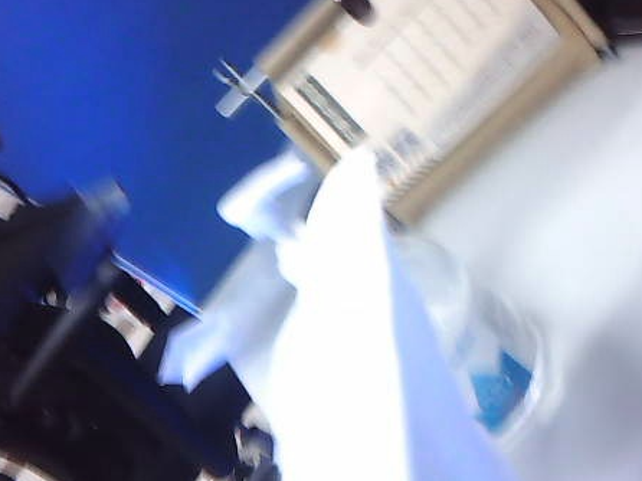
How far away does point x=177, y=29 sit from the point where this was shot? 61.4 centimeters
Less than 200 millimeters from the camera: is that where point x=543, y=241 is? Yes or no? no
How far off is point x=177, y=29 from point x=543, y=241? 40.9 centimeters
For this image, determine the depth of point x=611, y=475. 26.1 centimeters
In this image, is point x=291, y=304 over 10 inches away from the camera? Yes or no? yes
